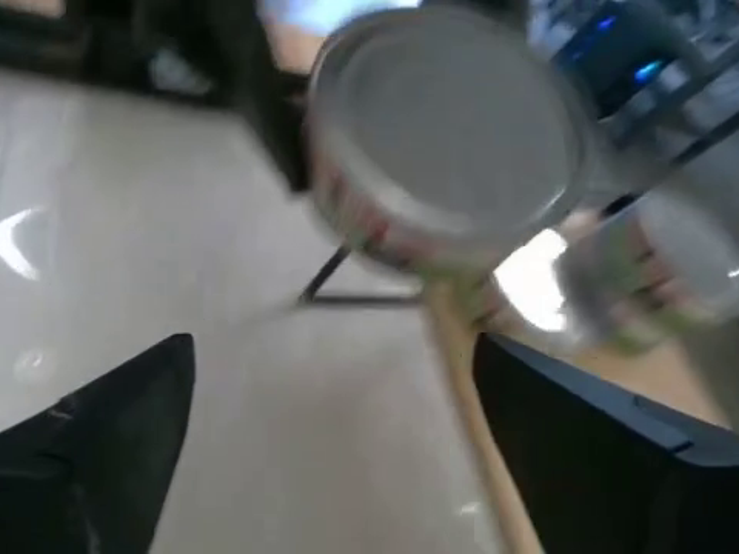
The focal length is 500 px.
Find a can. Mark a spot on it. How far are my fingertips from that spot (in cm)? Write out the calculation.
Where the fingertips would meet: at (347, 362), depth: about 10.9 cm
Can: at (450, 125), depth: about 14.0 cm
Forward = object depth - fingertip depth = 14.0 - 10.9 = 3.1 cm
Right of the fingertips: about 3.2 cm
Down from the fingertips: about -6.1 cm
Total distance = sqrt(forward^2 + right^2 + down^2) = sqrt(3.1^2 + 3.2^2 + (-6.1)^2) = 7.6 cm
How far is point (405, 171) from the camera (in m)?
0.13
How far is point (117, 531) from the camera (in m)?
0.07
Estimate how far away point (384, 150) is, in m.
0.13
